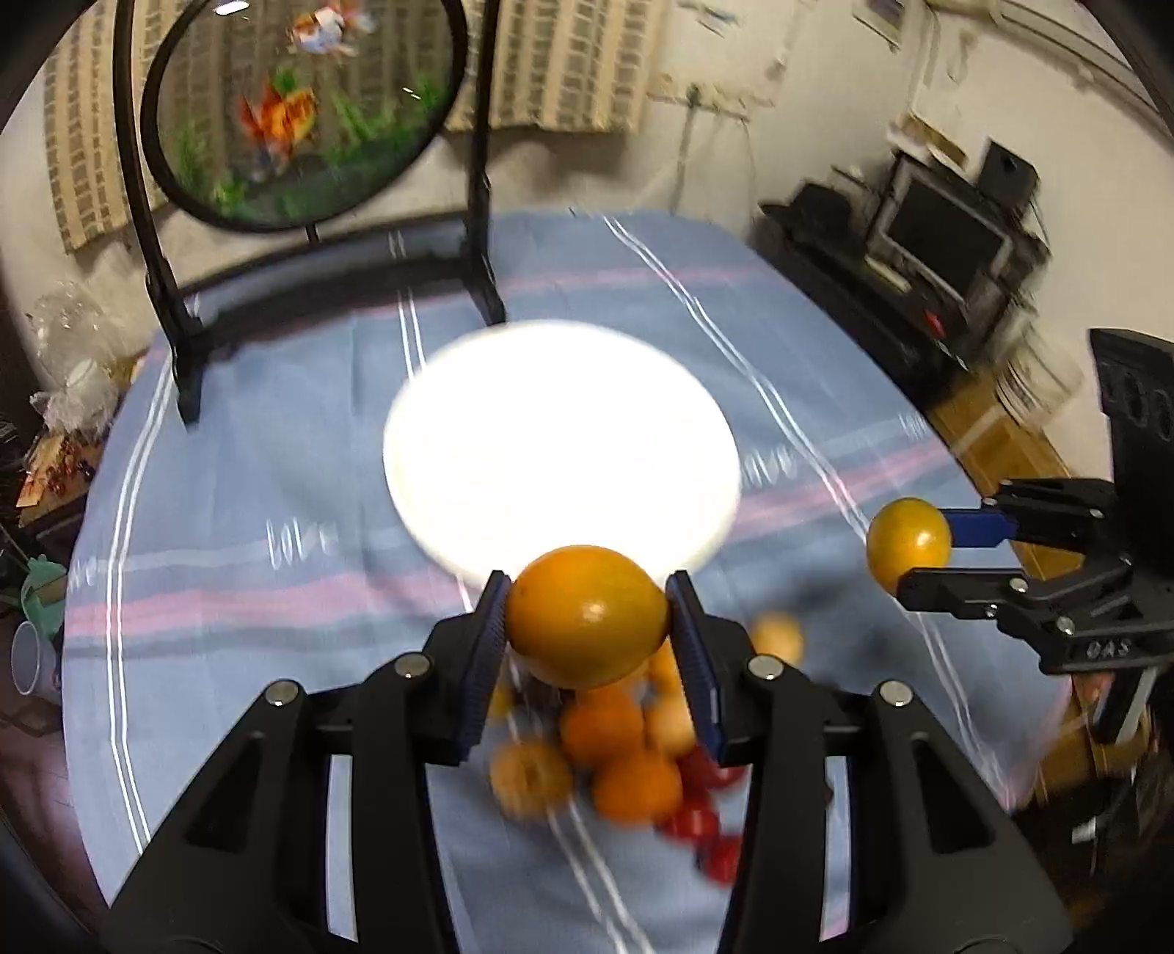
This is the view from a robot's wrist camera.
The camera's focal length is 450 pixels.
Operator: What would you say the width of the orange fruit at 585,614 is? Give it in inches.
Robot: 1.5
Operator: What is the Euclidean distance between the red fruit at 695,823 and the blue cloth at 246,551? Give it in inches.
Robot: 13.1
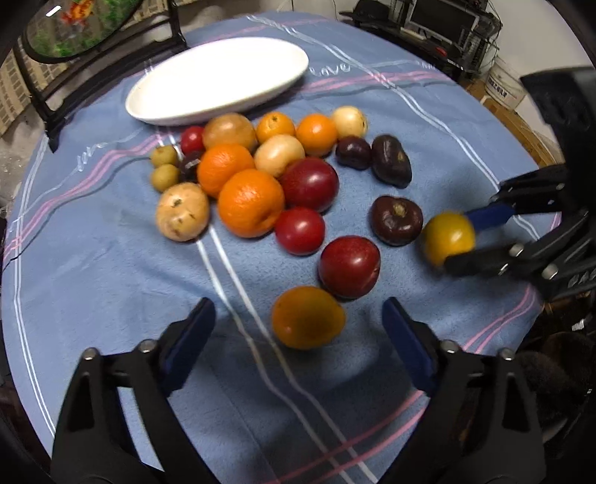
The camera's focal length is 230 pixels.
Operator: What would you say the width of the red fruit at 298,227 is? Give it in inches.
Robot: 1.3
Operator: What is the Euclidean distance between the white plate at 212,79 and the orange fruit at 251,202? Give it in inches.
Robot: 10.1
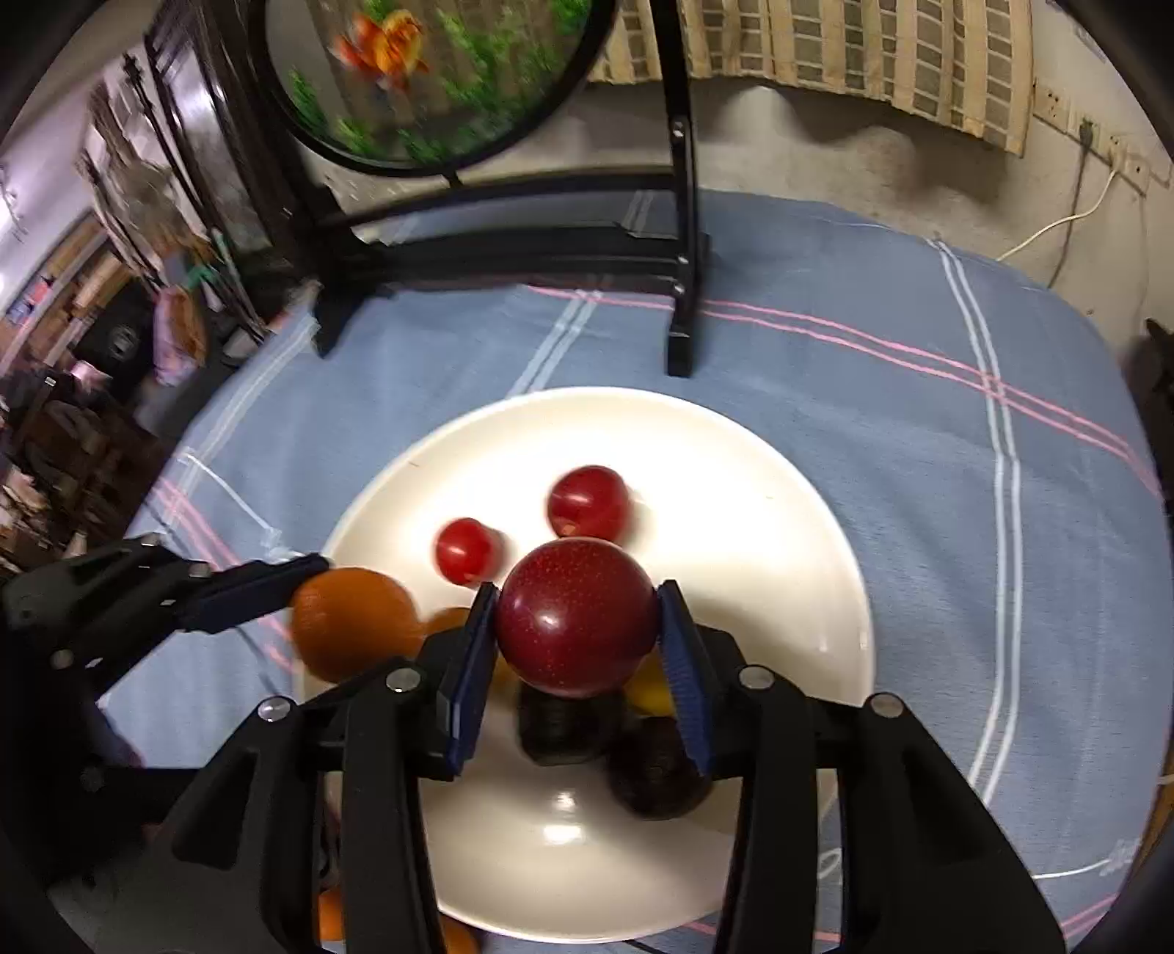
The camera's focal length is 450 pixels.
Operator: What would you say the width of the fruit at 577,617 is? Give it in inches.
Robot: 1.5
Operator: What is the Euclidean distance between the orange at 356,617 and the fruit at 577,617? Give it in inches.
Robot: 2.9
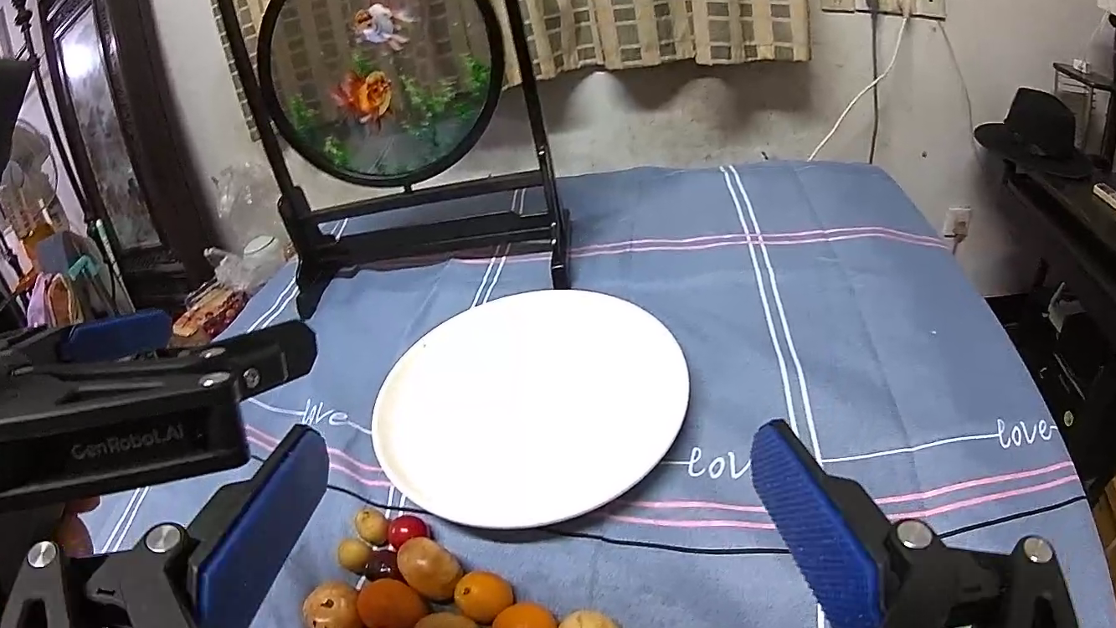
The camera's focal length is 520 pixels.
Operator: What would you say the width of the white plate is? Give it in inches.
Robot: 9.9
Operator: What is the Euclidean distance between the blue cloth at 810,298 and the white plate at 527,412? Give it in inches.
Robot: 11.1
